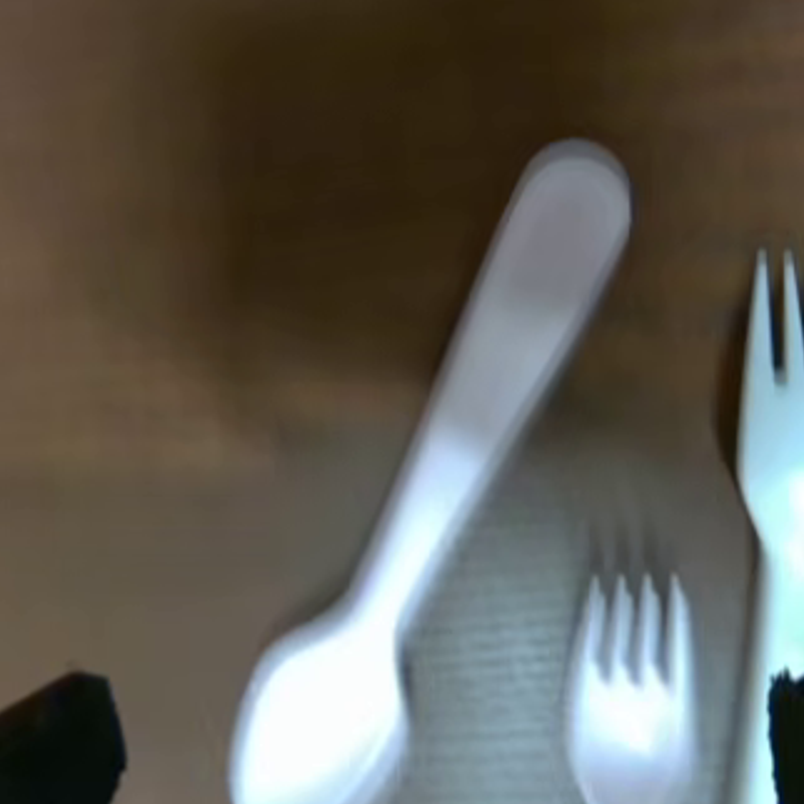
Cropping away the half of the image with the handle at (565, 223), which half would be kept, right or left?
Left.
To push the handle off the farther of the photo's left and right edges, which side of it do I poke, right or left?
Right.
